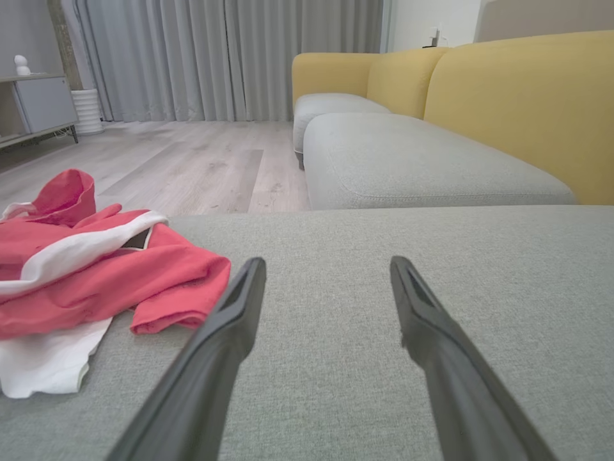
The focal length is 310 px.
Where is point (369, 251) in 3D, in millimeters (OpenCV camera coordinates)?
(66, 23, 326)

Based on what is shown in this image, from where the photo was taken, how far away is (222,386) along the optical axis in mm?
70

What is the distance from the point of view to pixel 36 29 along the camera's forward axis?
2.52m

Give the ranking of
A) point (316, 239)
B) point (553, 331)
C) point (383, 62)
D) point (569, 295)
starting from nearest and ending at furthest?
point (553, 331) < point (569, 295) < point (316, 239) < point (383, 62)

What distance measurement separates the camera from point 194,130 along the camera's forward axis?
307.6cm

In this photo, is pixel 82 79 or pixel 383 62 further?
pixel 82 79

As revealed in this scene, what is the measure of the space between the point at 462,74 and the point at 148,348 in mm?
1426

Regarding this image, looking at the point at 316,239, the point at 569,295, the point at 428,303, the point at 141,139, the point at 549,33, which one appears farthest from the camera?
the point at 141,139

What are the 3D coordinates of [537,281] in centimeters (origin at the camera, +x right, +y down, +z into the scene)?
(21.4, 4.7, 27.0)

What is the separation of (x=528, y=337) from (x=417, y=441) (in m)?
0.12

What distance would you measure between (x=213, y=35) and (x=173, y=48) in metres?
0.43

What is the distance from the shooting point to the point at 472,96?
45.26 inches

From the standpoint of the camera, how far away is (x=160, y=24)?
10.413 feet

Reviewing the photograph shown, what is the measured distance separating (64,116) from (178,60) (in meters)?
1.39

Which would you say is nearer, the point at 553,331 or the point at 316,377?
the point at 316,377

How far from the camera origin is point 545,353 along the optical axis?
20.2 centimetres

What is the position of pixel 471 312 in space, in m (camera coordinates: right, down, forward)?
(0.133, 0.066, 0.240)

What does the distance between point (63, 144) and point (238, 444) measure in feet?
10.29

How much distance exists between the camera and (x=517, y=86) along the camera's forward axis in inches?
35.65

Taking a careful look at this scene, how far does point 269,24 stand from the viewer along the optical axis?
3.23 m

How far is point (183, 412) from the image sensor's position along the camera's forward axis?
5.7 cm

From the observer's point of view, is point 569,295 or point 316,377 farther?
point 569,295

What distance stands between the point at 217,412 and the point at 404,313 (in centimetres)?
5.3
